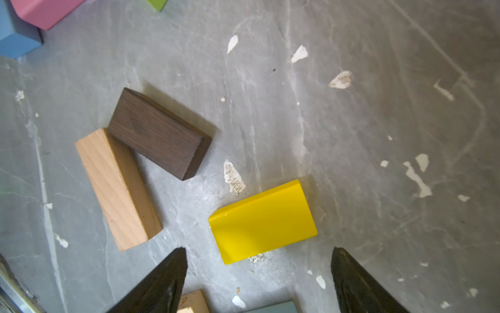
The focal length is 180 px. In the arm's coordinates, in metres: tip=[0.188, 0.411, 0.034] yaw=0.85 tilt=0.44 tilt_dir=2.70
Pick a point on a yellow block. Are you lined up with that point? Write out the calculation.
Yellow block: at (266, 222)
Spot straight below the gripper: (258, 248)
Error right in the image ≈ 0.004 m
Error up in the image ≈ 0.015 m
Image right, in the arm's axes = (cos(yaw), sin(yaw)) = (cos(0.85), sin(0.85)) = (0.660, 0.751)
Image up, in the arm's axes = (-sin(yaw), cos(yaw)) = (-0.751, 0.660)
Move = error right · image right + error up · image up = 0.004 · (0.660, 0.751) + 0.015 · (-0.751, 0.660) = (-0.009, 0.013) m
Target = tip + move = (0.188, 0.411) + (-0.009, 0.013) = (0.179, 0.424) m
Length of the move = √((-0.009)² + 0.013²) = 0.016 m
Lined up (within 0.02 m)? 0.016 < 0.02, so yes
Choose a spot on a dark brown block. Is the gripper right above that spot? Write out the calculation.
Dark brown block: at (144, 125)
Spot straight below the gripper: (258, 248)
Error right in the image ≈ -0.070 m
Error up in the image ≈ 0.068 m
Image right, in the arm's axes = (cos(yaw), sin(yaw)) = (cos(0.85), sin(0.85)) = (0.660, 0.751)
Image up, in the arm's axes = (-sin(yaw), cos(yaw)) = (-0.751, 0.660)
Move = error right · image right + error up · image up = -0.070 · (0.660, 0.751) + 0.068 · (-0.751, 0.660) = (-0.097, -0.008) m
Target = tip + move = (0.188, 0.411) + (-0.097, -0.008) = (0.091, 0.403) m
Length of the move = √((-0.097)² + (-0.008)²) = 0.097 m
Lined up (within 0.02 m)? 0.097 ≥ 0.02, so no
